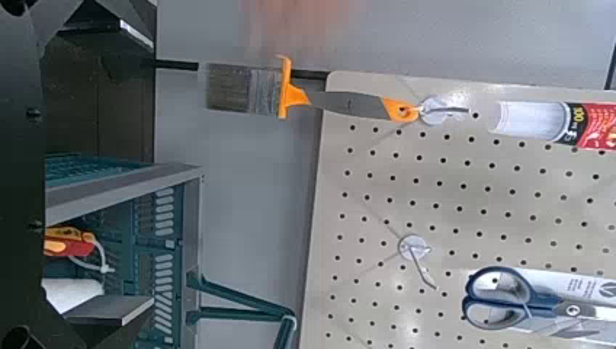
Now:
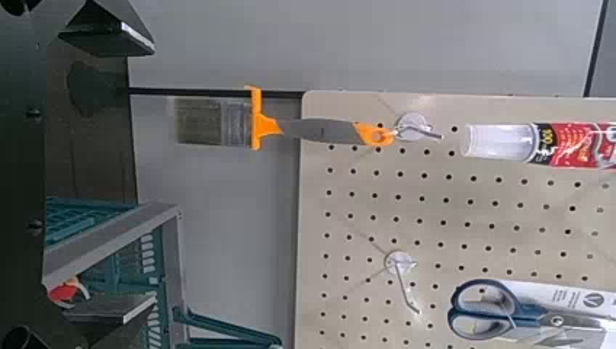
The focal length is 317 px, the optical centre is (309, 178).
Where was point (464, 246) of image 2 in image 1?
[479, 234]
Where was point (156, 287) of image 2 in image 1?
[172, 250]
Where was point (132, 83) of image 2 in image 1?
[159, 56]
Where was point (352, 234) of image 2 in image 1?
[367, 216]
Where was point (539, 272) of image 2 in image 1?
[554, 264]
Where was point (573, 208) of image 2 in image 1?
[590, 200]
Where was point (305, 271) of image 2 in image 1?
[318, 251]
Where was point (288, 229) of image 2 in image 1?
[302, 210]
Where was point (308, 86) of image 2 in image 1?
[332, 67]
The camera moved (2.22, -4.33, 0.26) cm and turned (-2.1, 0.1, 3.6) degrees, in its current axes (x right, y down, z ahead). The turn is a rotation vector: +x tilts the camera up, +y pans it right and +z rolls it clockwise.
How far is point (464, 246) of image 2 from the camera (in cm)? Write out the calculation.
Same point in image 1: (479, 234)
Lens distortion: small
With the camera's turn undone = (479, 234) rotated by (2.1, -0.1, -3.6) degrees = (480, 211)
Shift in y = 211 - 246 = -35 px
Pixels from centre = 211 - 178 = 33 px
Depth = (focal length · move down - pixels from centre · move ahead) / shift = (317 · (-4.33) - 33 · 0.26) / (-35) = (-1372.61 - 8.58) / (-35) = -1381.19 / (-35) = 39.5 cm
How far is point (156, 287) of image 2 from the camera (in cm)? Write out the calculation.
Same point in image 1: (172, 250)
Lens distortion: small
With the camera's turn undone = (172, 250) rotated by (2.1, -0.1, -3.6) degrees = (177, 246)
Shift in y = 246 - 287 = -41 px
Pixels from centre = 246 - 178 = 68 px
Depth = (focal length · move down - pixels from centre · move ahead) / shift = (317 · (-4.33) - 68 · 0.26) / (-41) = (-1372.61 - 17.68) / (-41) = -1390.29 / (-41) = 33.9 cm
